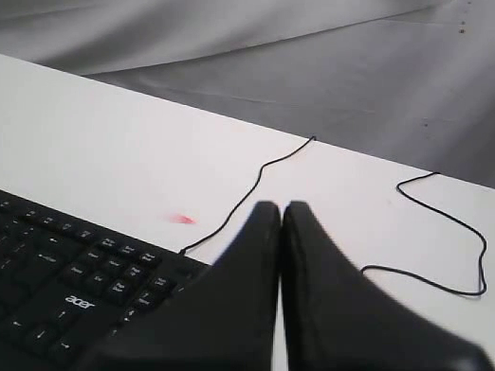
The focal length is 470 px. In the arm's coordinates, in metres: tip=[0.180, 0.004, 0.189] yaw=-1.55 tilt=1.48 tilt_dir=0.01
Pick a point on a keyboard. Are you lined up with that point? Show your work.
Keyboard: at (62, 280)
Going straight down, the gripper lands: below the picture
Error right in the picture ≈ -0.130 m
Error up in the picture ≈ 0.174 m
Picture right, in the arm's axes = (cos(yaw), sin(yaw)) = (cos(-1.55), sin(-1.55)) = (0.021, -1.000)
Picture up, in the arm's axes = (-sin(yaw), cos(yaw)) = (1.000, 0.021)
Move = error right × picture right + error up × picture up = -0.130 × (0.021, -1.000) + 0.174 × (1.000, 0.021) = (0.171, 0.134) m
Goal = tip + move = (0.180, 0.004) + (0.171, 0.134) = (0.351, 0.138) m
Length of the move = √(0.171² + 0.134²) = 0.217 m
Lined up (within 0.02 m)? 0.217 ≥ 0.02, so no
